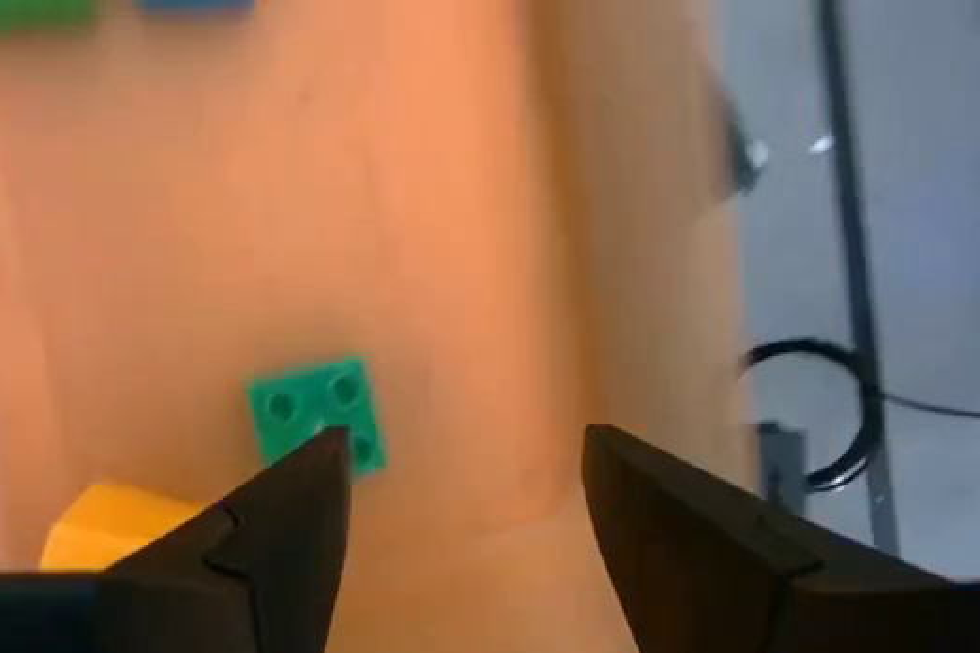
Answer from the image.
(1) Along the approach direction, how far must the gripper still advance to reach the small green brick located at 311,398?
(1) 2.8 cm
(2) 4.3 cm
Solution: (2)
(2) Must the jaws be moved left so they line up with the small green brick located at 311,398?
(1) No
(2) Yes
Solution: (2)
